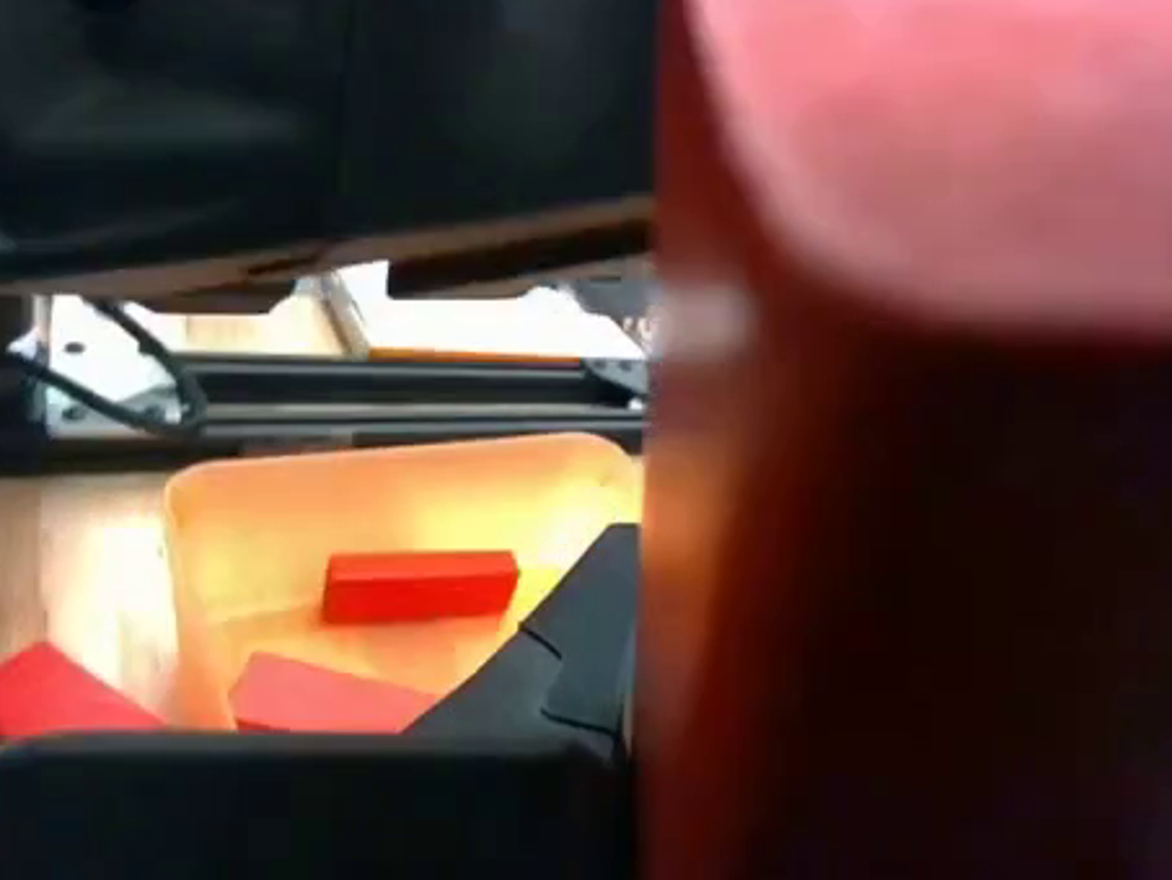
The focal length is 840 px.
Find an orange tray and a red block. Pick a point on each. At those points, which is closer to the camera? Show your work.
Orange tray: at (523, 495), depth ≈ 36.9 cm
Red block: at (386, 586), depth ≈ 32.6 cm
Compare the depths: 32.6 < 36.9
Answer: red block
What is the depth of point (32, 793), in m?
0.035
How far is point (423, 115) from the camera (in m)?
0.066
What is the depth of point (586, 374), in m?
0.536
